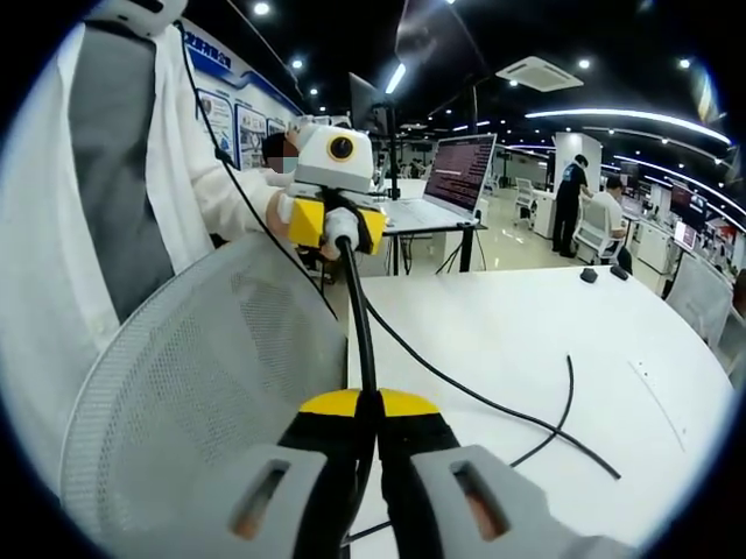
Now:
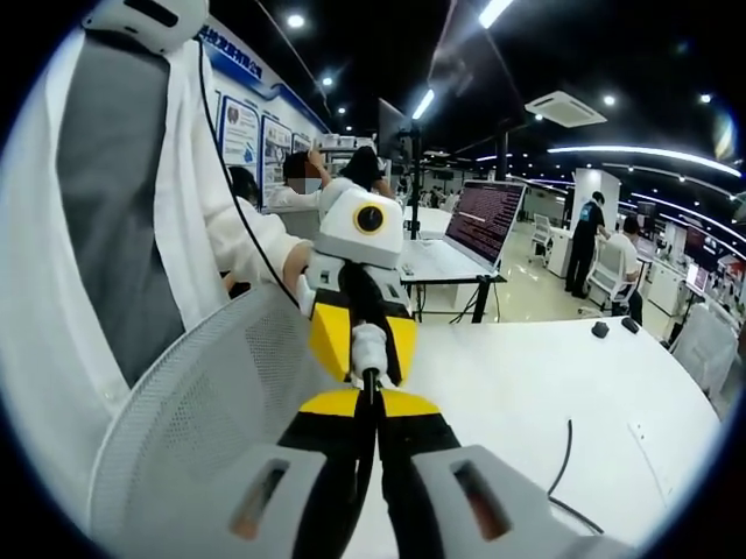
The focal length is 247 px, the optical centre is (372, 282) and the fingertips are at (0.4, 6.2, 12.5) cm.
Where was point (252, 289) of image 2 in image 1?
[237, 240]
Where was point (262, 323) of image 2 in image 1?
[248, 269]
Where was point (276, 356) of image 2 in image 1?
[262, 302]
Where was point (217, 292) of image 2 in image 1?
[204, 243]
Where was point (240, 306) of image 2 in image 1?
[226, 253]
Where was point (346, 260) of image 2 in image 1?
[323, 186]
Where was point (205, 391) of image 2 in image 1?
[192, 329]
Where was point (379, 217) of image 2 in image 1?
[349, 146]
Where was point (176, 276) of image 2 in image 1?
[166, 225]
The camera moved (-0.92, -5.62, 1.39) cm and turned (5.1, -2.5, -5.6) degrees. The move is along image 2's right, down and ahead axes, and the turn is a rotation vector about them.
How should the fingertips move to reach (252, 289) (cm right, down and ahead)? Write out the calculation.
Same point in image 1: (237, 240)
Lens distortion: too large to triangulate
Estimated depth ≈ 28.2 cm
Right of the camera ≈ -15.1 cm
Down from the camera ≈ 0.9 cm
From the fingertips = (right, down, depth) - fingertips = (-15.1, 0.9, 28.2) - (0.4, 6.2, 12.5) = (-15.5, -5.3, 15.7) cm
Would closing now pinch that exact spot? no
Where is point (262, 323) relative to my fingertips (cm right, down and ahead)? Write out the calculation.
Same point in image 1: (248, 269)
Lens distortion: too large to triangulate
Estimated depth ≈ 27.7 cm
Right of the camera ≈ -13.4 cm
Down from the camera ≈ 5.0 cm
From the fingertips = (right, down, depth) - fingertips = (-13.4, 5.0, 27.7) - (0.4, 6.2, 12.5) = (-13.8, -1.2, 15.2) cm
Would closing now pinch that exact spot? no
